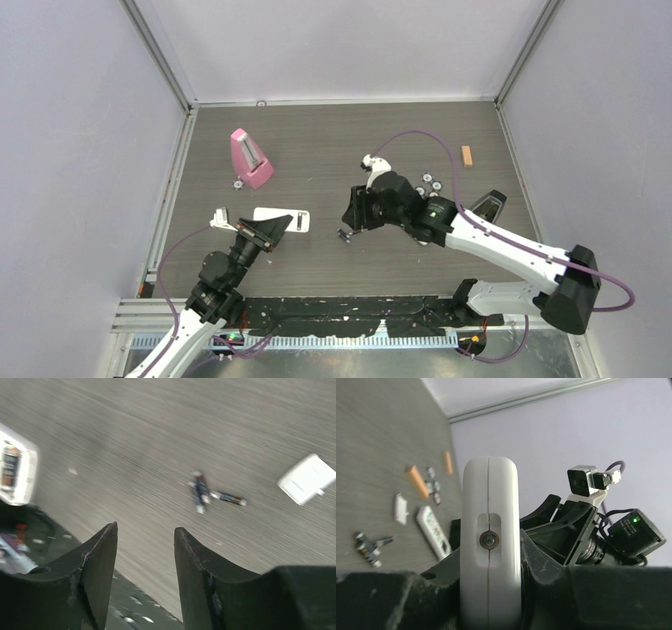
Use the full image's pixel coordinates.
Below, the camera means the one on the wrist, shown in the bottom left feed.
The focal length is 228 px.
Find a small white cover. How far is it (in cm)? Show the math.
Position in the image: (307, 478)
Edges: (293, 466), (323, 494)
Apparent size = sqrt((323 - 293)^2 + (494 - 466)^2) = 41 px
Physical size: about 4.3 cm
Distance from the camera = focal length * physical size / apparent size = 228 * 4.3 / 41 = 23.9 cm
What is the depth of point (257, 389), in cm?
27.5
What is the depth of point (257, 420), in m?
0.275
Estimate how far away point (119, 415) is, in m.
0.357
